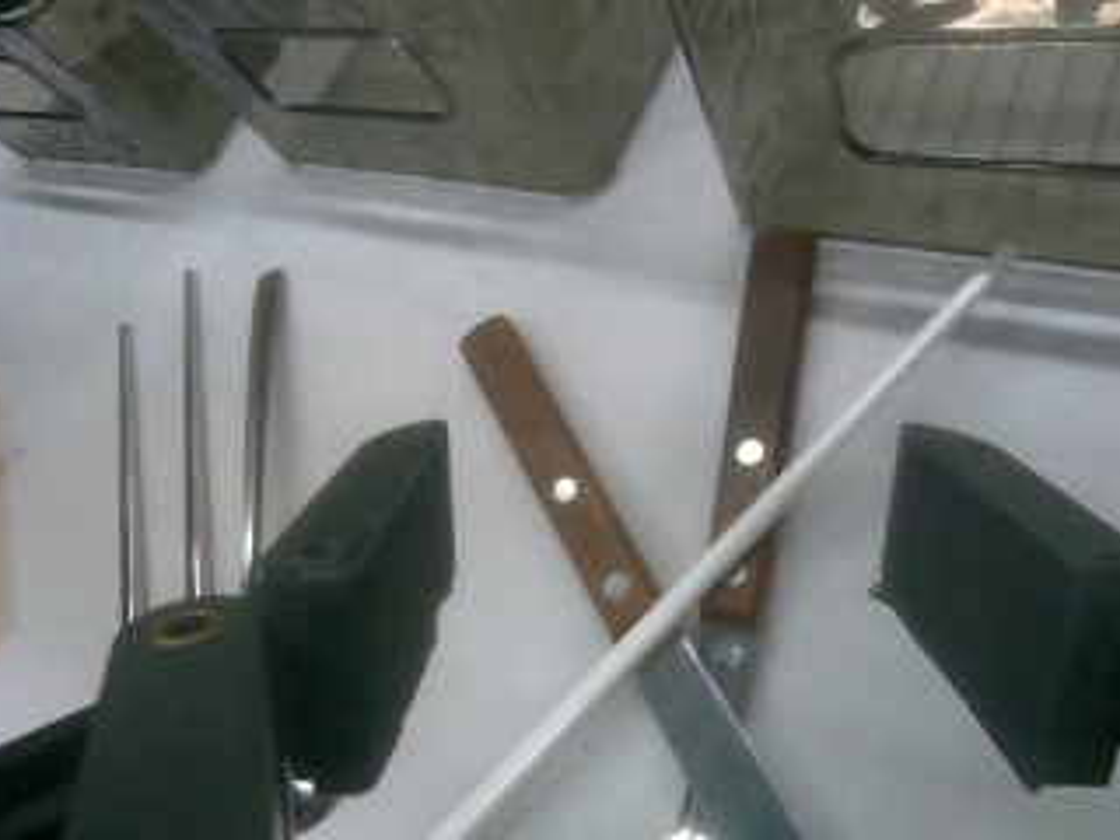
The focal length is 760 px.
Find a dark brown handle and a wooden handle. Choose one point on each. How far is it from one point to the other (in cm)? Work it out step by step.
Dark brown handle: pixel (778, 271), depth ≈ 18.6 cm
Wooden handle: pixel (533, 421), depth ≈ 19.2 cm
Offset in the image plane ≈ 7.1 cm
Depth offset = 19.2 − 18.6 = 0.6 cm
Distance = √(offset in the image plane² + depth offset²) = √(7.1² + 0.6²) = 7.1 cm
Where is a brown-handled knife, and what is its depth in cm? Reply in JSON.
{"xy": [733, 789], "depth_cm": 14.2}
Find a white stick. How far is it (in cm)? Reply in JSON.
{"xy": [659, 621], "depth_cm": 15.8}
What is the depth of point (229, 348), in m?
0.262
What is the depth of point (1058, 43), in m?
0.122
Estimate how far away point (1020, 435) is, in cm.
15.9
